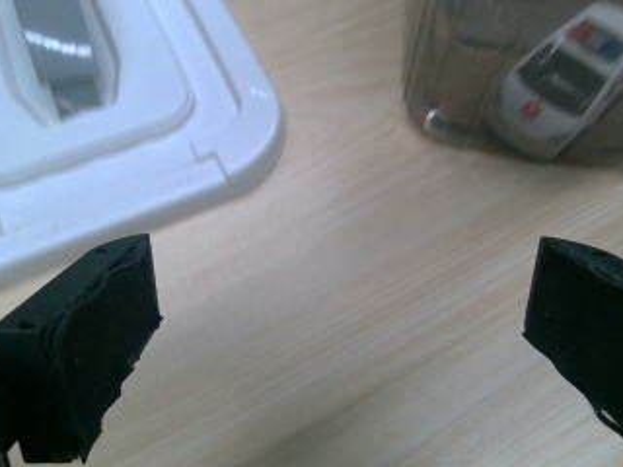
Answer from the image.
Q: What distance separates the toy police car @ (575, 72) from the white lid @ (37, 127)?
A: 22.3 centimeters
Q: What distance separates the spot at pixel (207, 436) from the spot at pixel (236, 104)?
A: 13.8 centimeters
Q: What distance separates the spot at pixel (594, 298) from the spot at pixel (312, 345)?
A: 9.7 centimeters
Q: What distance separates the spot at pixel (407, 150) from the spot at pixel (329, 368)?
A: 10.5 centimeters
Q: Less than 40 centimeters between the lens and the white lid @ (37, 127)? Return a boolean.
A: true
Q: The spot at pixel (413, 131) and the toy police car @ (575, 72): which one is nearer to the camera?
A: the toy police car @ (575, 72)
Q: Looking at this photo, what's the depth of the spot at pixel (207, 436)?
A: 13.8 centimeters
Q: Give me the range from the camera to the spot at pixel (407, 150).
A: 19.6 centimeters
